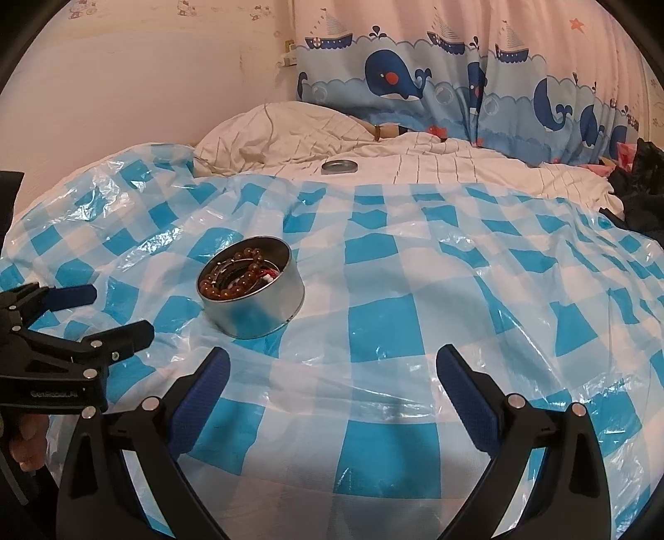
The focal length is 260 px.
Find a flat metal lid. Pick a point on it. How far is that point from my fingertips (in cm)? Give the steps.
Where the fingertips would meet: pixel (335, 349), depth ≈ 12.9 cm
Flat metal lid: pixel (339, 167), depth ≈ 65.1 cm
Forward = object depth - fingertip depth = 65.1 - 12.9 = 52.2 cm
Right of the fingertips ≈ 1.6 cm
Down from the fingertips ≈ -34.1 cm
Straight-line distance = √(forward² + right² + down²) = √(52.2² + 1.6² + (-34.1)²) = 62.4 cm
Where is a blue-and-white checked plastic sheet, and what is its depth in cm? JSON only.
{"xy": [382, 316], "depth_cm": 20.1}
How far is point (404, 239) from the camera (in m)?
0.266
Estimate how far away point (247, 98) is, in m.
0.983
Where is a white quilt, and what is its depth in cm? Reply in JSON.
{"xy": [457, 166], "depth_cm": 60.5}
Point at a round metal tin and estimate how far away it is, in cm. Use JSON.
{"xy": [253, 308], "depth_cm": 19.9}
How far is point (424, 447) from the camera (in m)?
0.120
